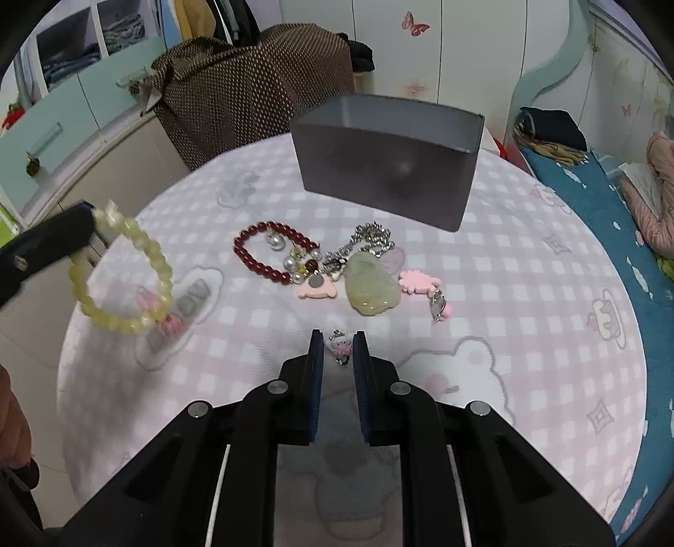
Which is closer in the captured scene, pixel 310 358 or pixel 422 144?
pixel 310 358

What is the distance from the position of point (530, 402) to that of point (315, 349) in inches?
4.86

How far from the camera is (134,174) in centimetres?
57.3

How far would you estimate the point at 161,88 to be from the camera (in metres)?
0.513

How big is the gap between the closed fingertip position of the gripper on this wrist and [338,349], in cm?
1.1

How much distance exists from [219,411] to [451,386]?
0.110m

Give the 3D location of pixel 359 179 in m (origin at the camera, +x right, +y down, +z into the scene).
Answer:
(0.017, -0.072, 0.189)

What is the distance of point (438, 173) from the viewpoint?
14.9cm

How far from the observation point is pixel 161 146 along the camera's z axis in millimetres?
642

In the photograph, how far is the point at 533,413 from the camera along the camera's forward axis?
0.097 m

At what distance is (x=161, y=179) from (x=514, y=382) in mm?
968

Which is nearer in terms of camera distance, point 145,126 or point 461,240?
point 461,240

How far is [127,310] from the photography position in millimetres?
171

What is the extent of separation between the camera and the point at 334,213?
0.675ft

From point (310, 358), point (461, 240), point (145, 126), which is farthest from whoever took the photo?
point (145, 126)

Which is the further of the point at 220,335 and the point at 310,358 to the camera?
the point at 220,335

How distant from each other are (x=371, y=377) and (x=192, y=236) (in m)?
0.208

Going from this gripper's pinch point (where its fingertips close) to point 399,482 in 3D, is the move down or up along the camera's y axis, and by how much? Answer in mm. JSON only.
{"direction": "down", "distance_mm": 63}

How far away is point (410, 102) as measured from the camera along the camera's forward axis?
194 mm

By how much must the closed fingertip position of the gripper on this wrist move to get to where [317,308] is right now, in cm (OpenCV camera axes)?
(-1.3, -1.6, 2.7)

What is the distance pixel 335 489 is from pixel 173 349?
13.4cm

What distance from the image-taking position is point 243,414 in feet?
0.211

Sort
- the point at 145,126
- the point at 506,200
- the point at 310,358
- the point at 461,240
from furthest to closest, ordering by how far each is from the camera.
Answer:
the point at 145,126 > the point at 506,200 > the point at 461,240 > the point at 310,358

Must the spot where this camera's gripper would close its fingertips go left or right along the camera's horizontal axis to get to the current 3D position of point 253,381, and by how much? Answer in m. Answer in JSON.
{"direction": "left", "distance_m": 0.048}

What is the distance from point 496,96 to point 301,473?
1428 mm

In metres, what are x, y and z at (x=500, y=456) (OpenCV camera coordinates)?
(0.042, 0.047, 0.044)

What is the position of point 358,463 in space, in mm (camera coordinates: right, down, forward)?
(11, 91, 101)
